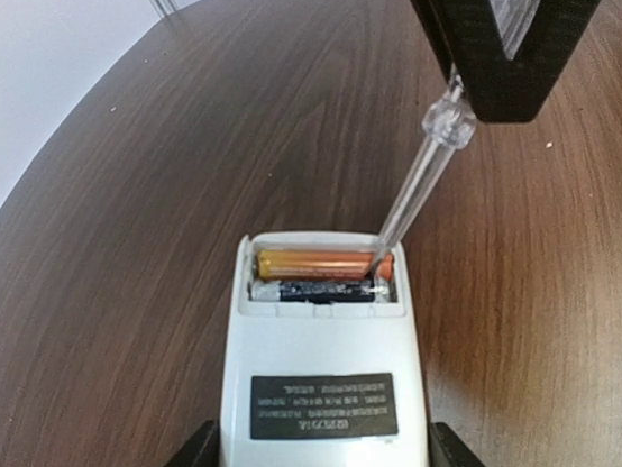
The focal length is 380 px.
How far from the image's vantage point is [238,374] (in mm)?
92

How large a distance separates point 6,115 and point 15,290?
30.7cm

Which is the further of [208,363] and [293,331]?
[208,363]

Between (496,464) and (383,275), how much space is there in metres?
0.067

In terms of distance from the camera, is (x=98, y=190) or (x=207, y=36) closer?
(x=98, y=190)

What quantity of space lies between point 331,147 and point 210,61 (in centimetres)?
21.3

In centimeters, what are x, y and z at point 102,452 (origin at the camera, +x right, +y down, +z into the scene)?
(-9.0, 9.3, 12.6)

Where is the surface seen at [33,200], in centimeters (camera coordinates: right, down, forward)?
(-28.8, -3.7, 31.9)

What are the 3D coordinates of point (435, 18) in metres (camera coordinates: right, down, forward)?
(0.029, -0.051, 0.076)

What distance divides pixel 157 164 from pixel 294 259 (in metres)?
0.165

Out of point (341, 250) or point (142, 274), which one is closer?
point (341, 250)

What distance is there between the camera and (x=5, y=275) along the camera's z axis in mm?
255

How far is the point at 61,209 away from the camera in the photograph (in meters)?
0.269

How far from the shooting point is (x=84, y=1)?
46.4 cm

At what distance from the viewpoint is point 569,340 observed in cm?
9.3

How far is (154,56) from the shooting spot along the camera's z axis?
0.425 meters

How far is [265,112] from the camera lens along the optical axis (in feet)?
0.738

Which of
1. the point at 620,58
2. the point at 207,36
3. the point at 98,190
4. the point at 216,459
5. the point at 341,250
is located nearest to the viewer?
the point at 216,459

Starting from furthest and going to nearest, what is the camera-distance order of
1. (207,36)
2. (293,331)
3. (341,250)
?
(207,36), (341,250), (293,331)

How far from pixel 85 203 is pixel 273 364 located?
0.236 m

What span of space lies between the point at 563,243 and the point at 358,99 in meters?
0.132

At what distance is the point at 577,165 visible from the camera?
126 millimetres

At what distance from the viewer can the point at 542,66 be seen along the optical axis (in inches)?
2.57
